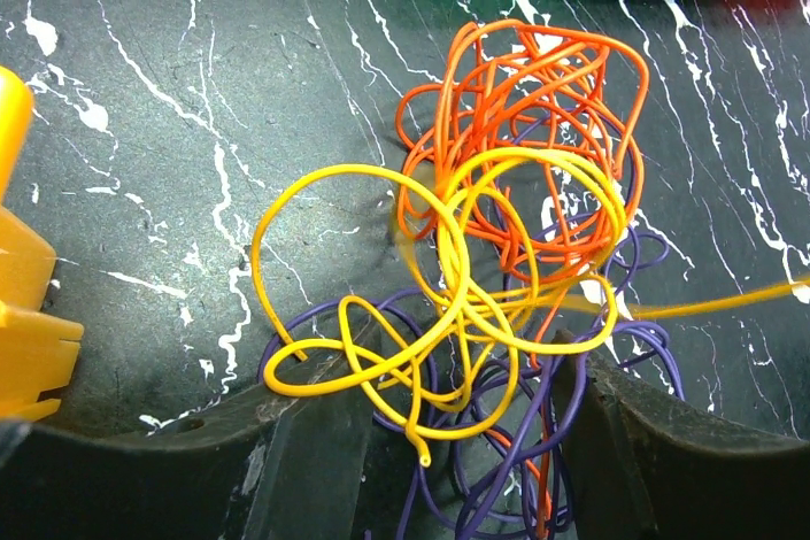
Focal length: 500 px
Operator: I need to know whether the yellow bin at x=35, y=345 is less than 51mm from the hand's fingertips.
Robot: Nope.
